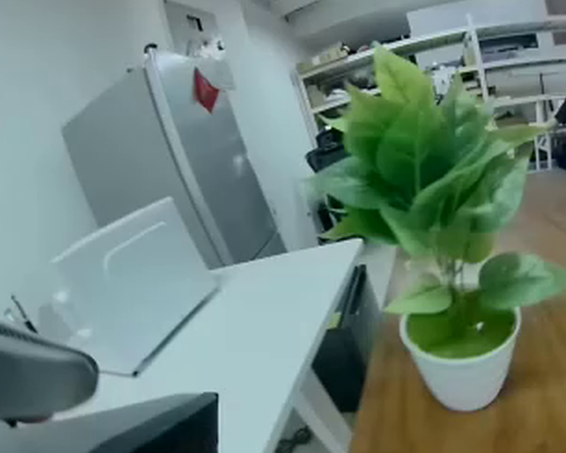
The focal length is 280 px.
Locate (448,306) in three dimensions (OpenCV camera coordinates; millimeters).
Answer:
(119, 59, 175)

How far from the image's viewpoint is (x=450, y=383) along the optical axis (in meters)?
0.178

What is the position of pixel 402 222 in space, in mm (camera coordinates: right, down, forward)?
(81, -4, 180)

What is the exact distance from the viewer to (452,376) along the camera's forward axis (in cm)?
17.2

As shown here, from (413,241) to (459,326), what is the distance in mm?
91

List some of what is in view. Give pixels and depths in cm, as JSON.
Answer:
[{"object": "small white pot", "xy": [461, 365], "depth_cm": 16.2}]

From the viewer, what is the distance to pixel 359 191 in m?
0.199

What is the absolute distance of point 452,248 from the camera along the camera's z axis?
0.577 feet

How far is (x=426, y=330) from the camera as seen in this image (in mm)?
207

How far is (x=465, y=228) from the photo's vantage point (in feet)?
0.550

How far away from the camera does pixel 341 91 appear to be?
3234mm

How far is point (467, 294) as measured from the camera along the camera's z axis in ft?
0.589
